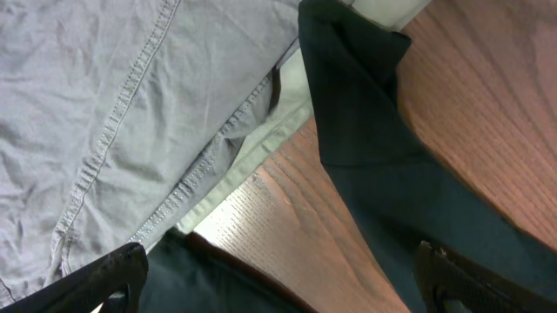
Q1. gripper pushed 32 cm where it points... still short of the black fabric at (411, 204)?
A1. No.

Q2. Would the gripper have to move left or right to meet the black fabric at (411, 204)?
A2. Right.

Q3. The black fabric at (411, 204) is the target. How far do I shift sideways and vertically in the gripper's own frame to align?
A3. Right 11.4 cm and down 7.4 cm.

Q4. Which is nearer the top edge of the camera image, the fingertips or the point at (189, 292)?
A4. The fingertips.

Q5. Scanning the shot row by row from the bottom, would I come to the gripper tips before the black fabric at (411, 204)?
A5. Yes.

